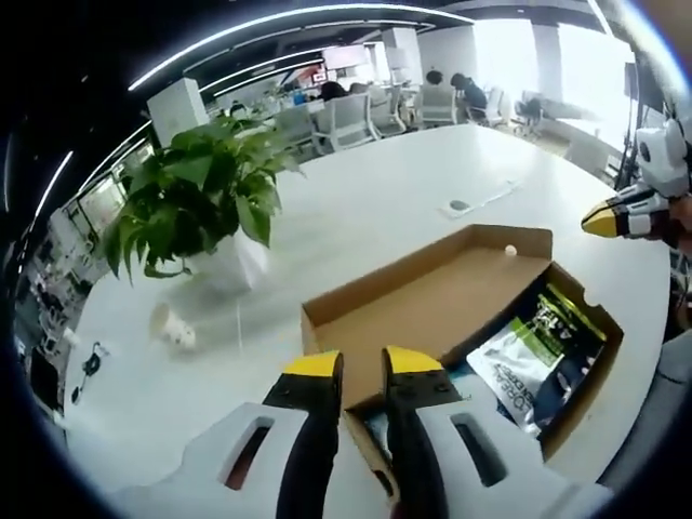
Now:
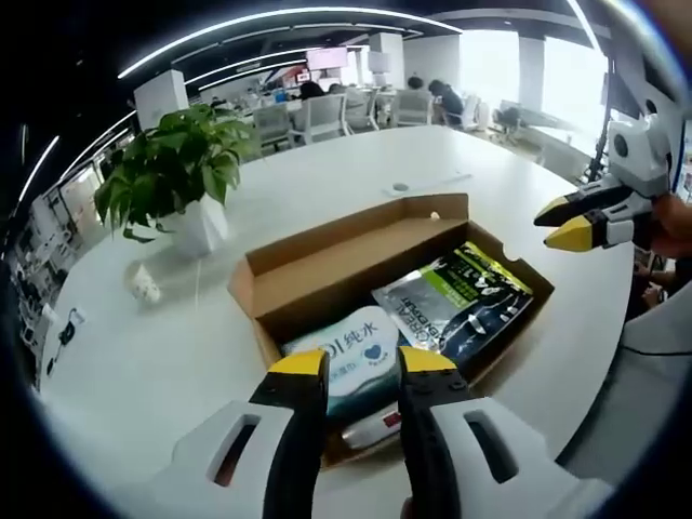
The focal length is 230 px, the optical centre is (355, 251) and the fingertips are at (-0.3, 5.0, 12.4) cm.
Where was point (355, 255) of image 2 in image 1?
[428, 301]
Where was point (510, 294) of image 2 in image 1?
[589, 343]
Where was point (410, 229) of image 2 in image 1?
[486, 267]
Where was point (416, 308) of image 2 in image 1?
[512, 372]
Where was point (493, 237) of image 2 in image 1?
[575, 280]
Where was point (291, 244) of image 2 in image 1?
[356, 290]
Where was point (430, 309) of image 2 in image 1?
[525, 372]
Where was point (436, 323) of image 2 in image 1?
[531, 387]
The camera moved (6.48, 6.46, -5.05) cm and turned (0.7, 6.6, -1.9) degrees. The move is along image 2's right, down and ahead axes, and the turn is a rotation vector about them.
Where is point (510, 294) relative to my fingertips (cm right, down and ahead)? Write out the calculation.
Same point in image 1: (589, 343)
Lens distortion: too large to triangulate
Estimated depth ≈ 21.4 cm
Right of the camera ≈ 17.6 cm
Down from the camera ≈ 4.8 cm
Offset = (right, down, depth) - fingertips = (17.6, 4.8, 21.4) - (-0.3, 5.0, 12.4) = (17.9, -0.2, 9.0) cm
Would closing now pinch that exact spot? no
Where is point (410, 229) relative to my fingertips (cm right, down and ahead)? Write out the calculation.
Same point in image 1: (486, 267)
Lens distortion: too large to triangulate
Estimated depth ≈ 33.3 cm
Right of the camera ≈ 8.1 cm
Down from the camera ≈ -3.3 cm
Offset = (right, down, depth) - fingertips = (8.1, -3.3, 33.3) - (-0.3, 5.0, 12.4) = (8.4, -8.3, 20.9) cm
Would closing now pinch that exact spot? no
